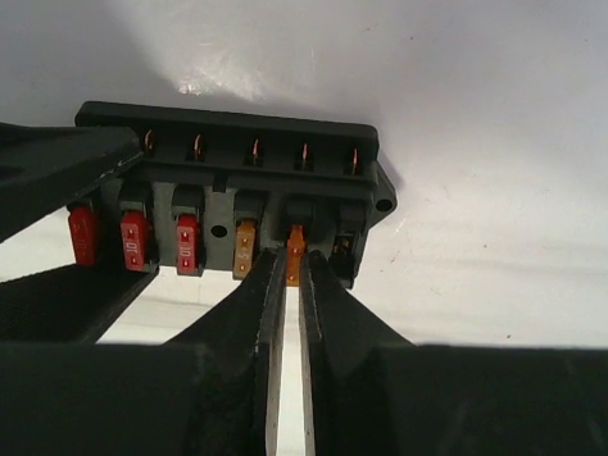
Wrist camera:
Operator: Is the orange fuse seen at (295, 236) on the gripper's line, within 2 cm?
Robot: yes
